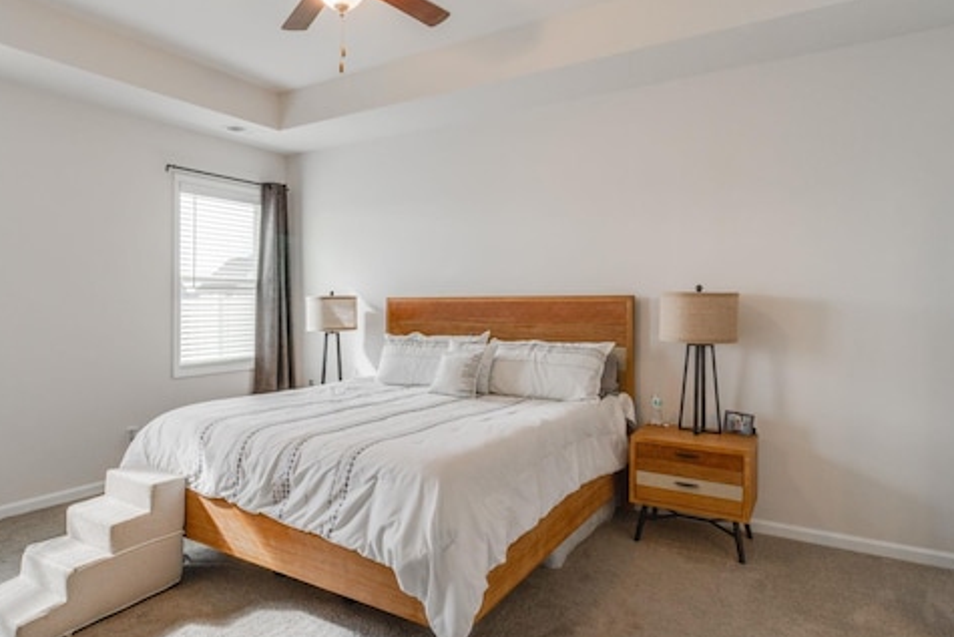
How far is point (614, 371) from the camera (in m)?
3.798
